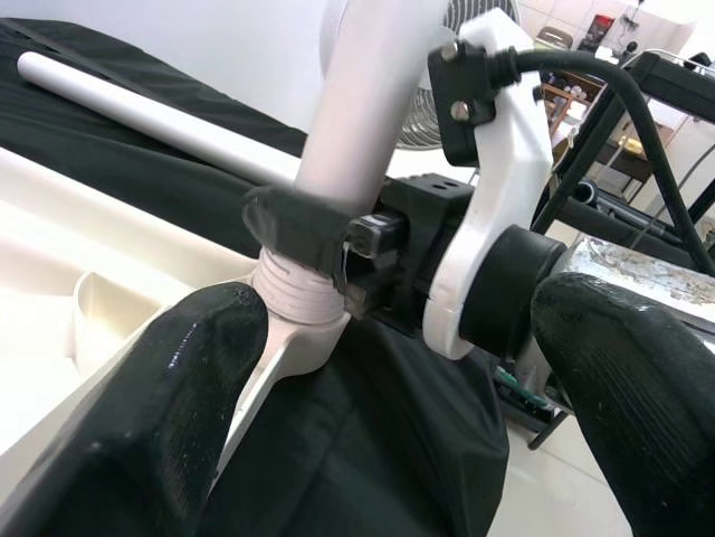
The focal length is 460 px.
point column 28, row 281 camera range (cm):
20.2
excess range of point column 189, row 251 relative to point column 241, row 302 (cm):
14.3
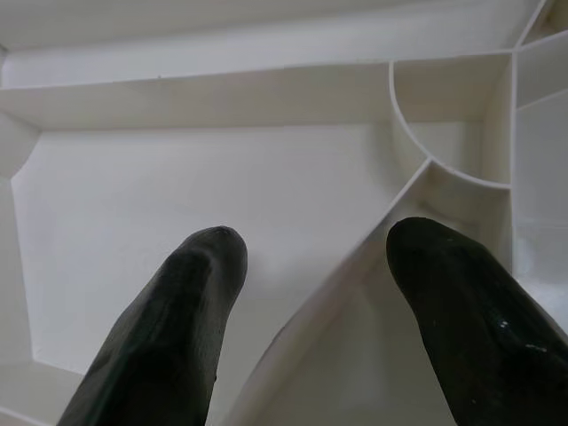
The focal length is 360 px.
point column 140, row 118 camera range (cm):
16.1
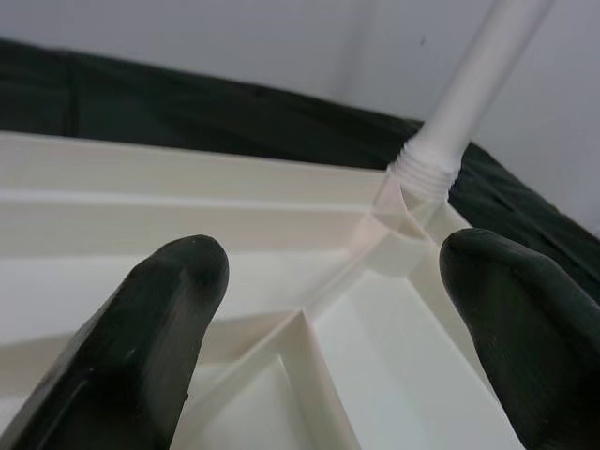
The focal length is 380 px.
point column 290, row 420 camera range (cm):
13.7
